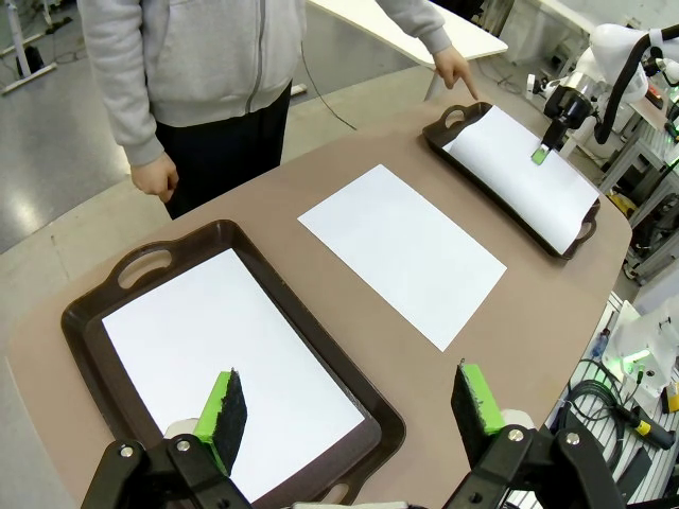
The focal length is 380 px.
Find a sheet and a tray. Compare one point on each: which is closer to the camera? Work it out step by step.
Sheet: at (393, 238), depth ≈ 60.5 cm
Tray: at (347, 463), depth ≈ 40.8 cm
Compare the depths: 40.8 < 60.5
Answer: tray
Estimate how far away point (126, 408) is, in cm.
39.0
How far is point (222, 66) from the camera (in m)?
0.553
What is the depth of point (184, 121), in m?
0.633
